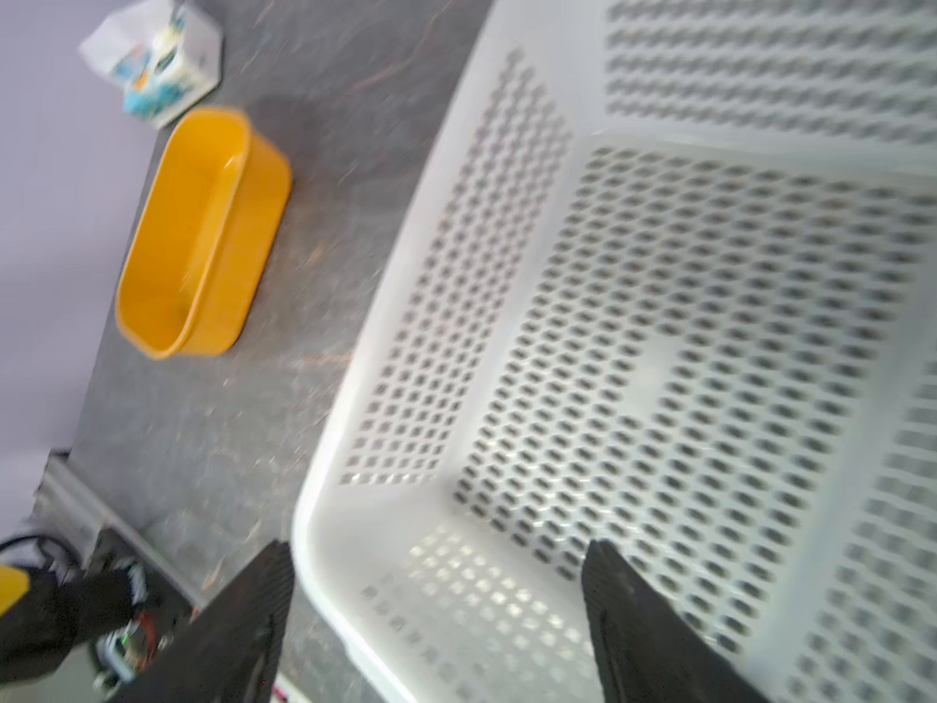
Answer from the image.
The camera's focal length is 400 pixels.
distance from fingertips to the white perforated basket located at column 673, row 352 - 8.2 in
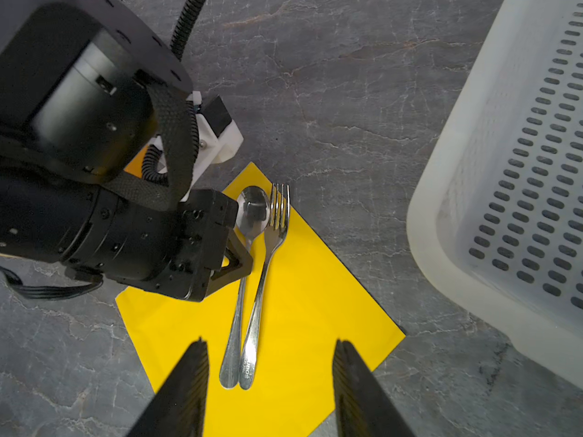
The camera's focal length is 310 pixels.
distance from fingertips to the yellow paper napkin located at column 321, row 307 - 7.1 in
